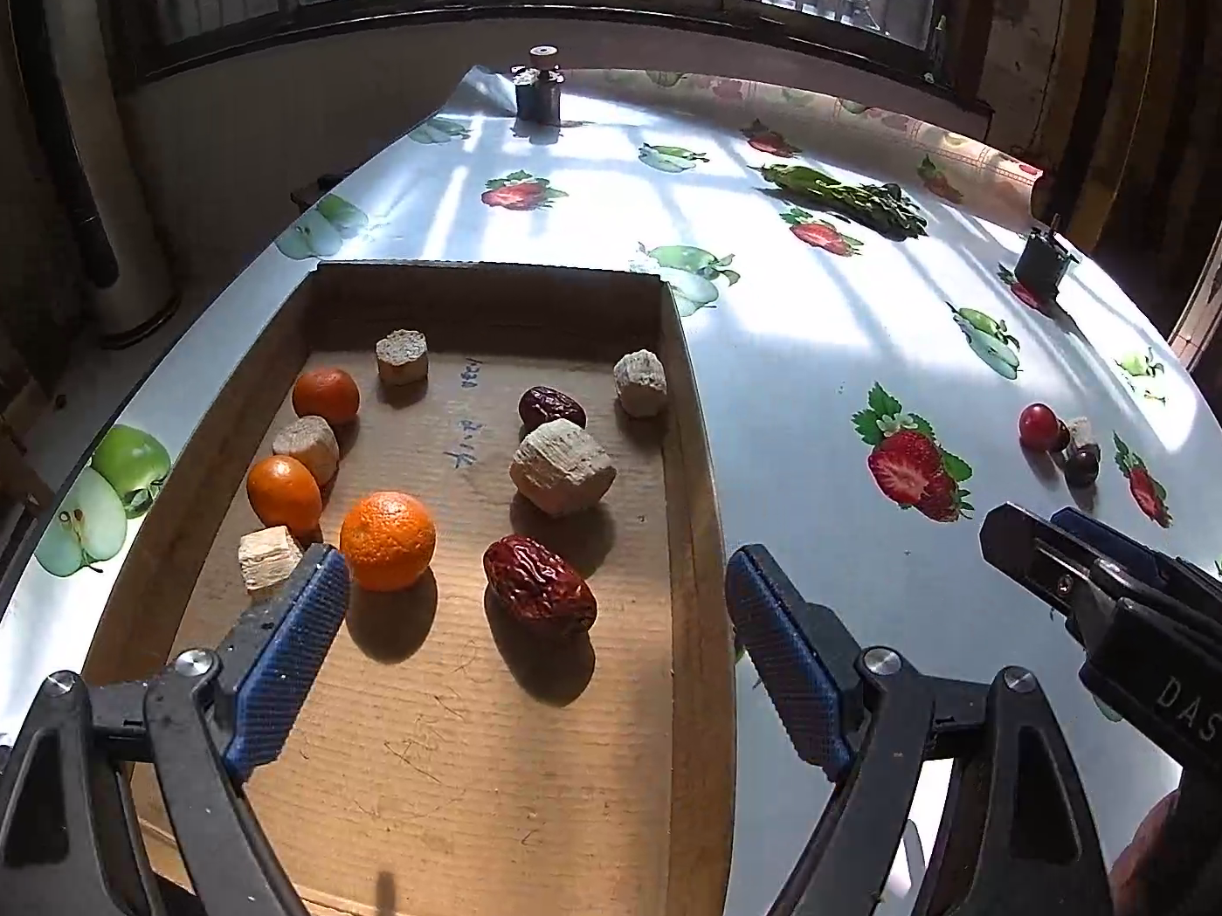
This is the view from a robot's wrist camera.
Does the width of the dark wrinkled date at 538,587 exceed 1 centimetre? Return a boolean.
True

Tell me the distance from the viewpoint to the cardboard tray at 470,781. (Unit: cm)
13.8 centimetres.

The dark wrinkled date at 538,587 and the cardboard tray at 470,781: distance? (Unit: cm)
7.0 centimetres.

